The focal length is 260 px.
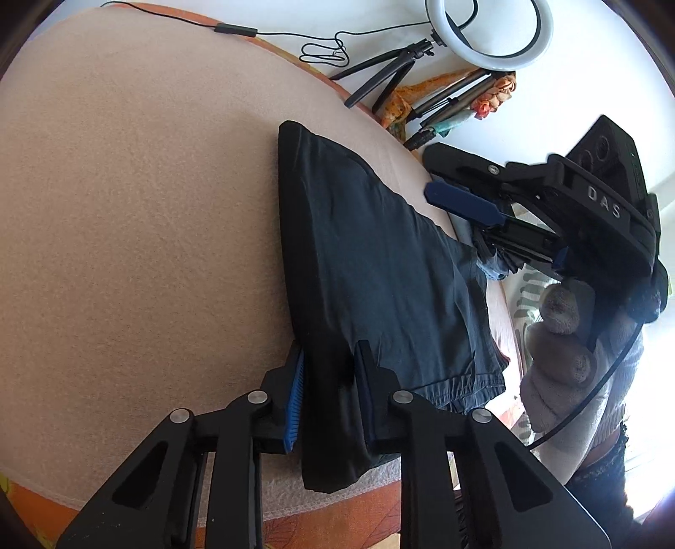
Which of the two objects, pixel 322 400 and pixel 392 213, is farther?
pixel 392 213

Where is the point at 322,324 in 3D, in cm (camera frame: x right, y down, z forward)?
(-0.5, 2.1, 12.3)

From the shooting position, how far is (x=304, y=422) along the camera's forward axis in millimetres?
106

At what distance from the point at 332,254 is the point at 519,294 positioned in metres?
0.814

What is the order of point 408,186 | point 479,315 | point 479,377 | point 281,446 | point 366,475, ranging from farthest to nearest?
point 408,186, point 479,315, point 479,377, point 366,475, point 281,446

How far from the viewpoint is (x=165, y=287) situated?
0.326 feet

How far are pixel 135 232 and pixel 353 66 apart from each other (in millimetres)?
492

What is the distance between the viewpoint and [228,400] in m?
0.099

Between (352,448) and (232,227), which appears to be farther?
(232,227)

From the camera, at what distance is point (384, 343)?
0.161m

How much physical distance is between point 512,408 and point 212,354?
1.861 feet

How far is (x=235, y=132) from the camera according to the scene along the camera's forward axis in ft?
0.552

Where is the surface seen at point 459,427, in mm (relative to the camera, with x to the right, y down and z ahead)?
(38, 45, 62)

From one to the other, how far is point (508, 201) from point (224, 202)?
16.1cm

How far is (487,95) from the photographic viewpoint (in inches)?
13.03

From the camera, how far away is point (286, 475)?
96 millimetres

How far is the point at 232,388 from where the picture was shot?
10.3cm
